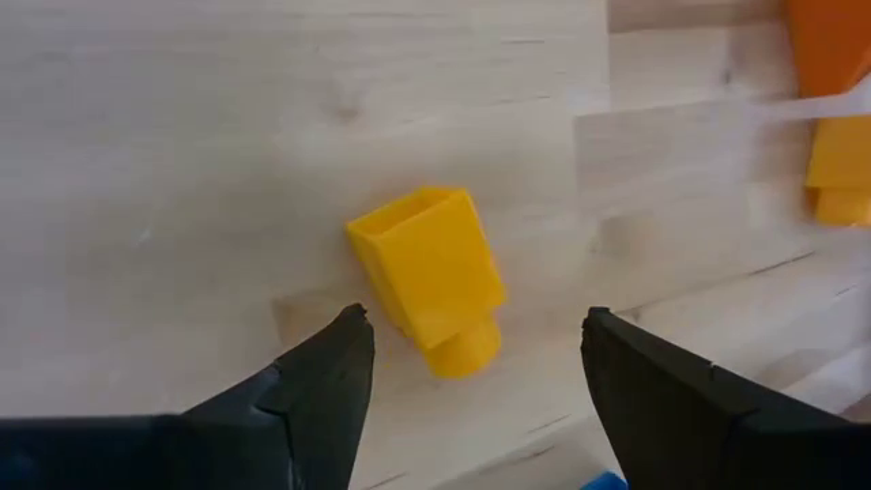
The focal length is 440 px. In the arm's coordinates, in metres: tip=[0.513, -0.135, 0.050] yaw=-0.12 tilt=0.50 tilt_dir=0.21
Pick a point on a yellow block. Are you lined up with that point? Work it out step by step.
Yellow block: at (418, 240)
Going straight down, the gripper lands at: (447, 306)
Gap right in the image ≈ -0.008 m
Gap up in the image ≈ 0.019 m
Image right, in the arm's axes = (cos(yaw), sin(yaw)) = (cos(-0.12), sin(-0.12)) = (0.993, -0.120)
Image up, in the arm's axes = (-sin(yaw), cos(yaw)) = (0.120, 0.993)
Move = gap right × image right + gap up × image up = -0.008 × (0.993, -0.120) + 0.019 × (0.120, 0.993) = (-0.006, 0.020) m
New position = tip + move = (0.513, -0.135) + (-0.006, 0.020) = (0.507, -0.115) m
Length of the move = √((-0.006)² + 0.020²) = 0.021 m
Lined up (within 0.02 m)? 0.021 ≥ 0.02, so no
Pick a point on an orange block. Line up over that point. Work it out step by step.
Orange block: at (830, 22)
Going straight down, the gripper lands at: (447, 306)
Gap right in the image ≈ 0.207 m
Gap up in the image ≈ 0.105 m
Image right, in the arm's axes = (cos(yaw), sin(yaw)) = (cos(-0.12), sin(-0.12)) = (0.993, -0.120)
Image up, in the arm's axes = (-sin(yaw), cos(yaw)) = (0.120, 0.993)
Move = gap right × image right + gap up × image up = 0.207 × (0.993, -0.120) + 0.105 × (0.120, 0.993) = (0.218, 0.079) m
New position = tip + move = (0.513, -0.135) + (0.218, 0.079) = (0.731, -0.056) m
Length of the move = √(0.218² + 0.079²) = 0.232 m
Lined up before the move (within 0.02 m)? 0.232 ≥ 0.02, so no
